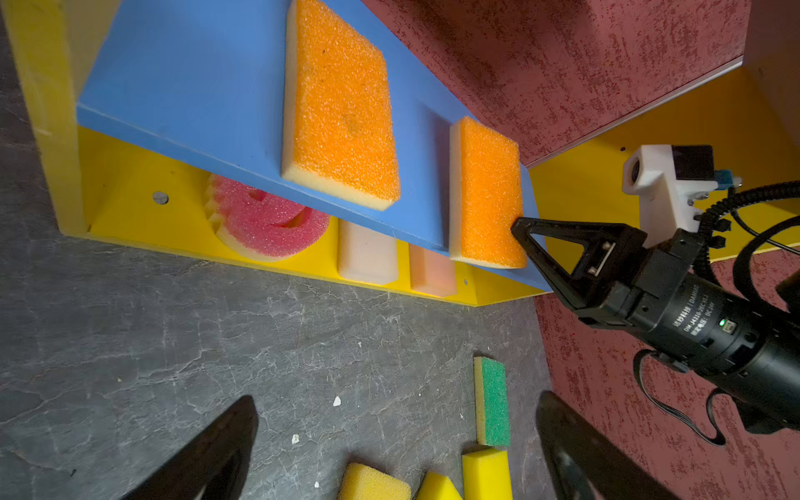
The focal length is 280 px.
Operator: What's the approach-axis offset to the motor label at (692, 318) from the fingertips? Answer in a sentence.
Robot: The forward offset of the motor label at (692, 318) from the gripper's fingertips along the gripper's pointing direction is 0.080 m.
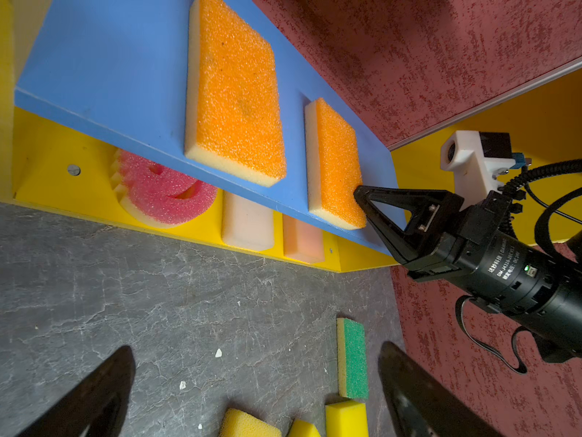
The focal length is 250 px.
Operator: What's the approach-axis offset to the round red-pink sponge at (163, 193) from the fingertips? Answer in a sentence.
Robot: The forward offset of the round red-pink sponge at (163, 193) from the gripper's fingertips along the gripper's pointing direction is 0.157 m.
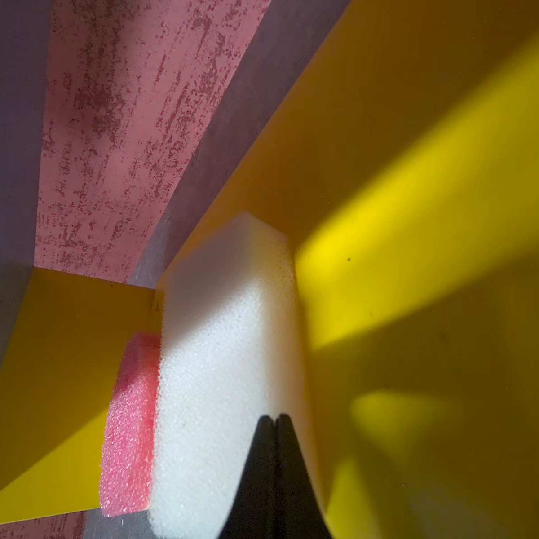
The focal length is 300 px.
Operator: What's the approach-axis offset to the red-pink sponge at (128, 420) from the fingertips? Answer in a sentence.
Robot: The forward offset of the red-pink sponge at (128, 420) from the gripper's fingertips along the gripper's pointing direction is 0.063 m.
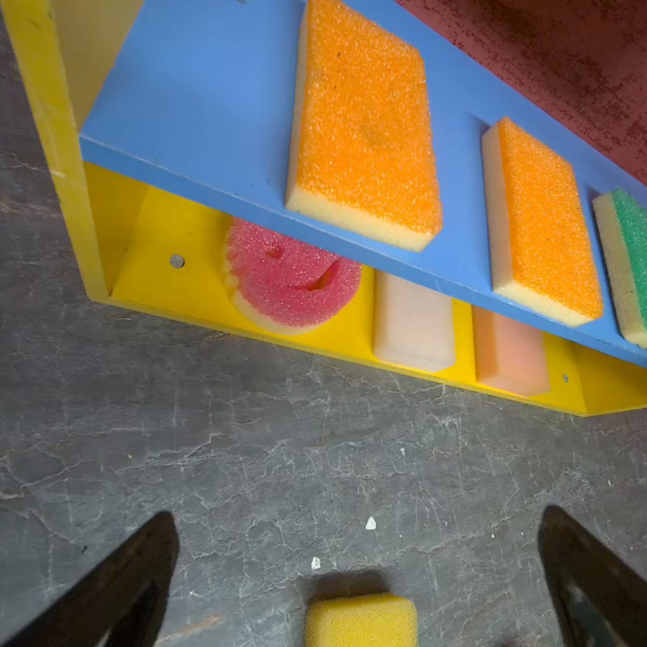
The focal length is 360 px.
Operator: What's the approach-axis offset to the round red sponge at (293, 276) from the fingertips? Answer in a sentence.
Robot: The forward offset of the round red sponge at (293, 276) from the gripper's fingertips along the gripper's pointing direction is 0.182 m.
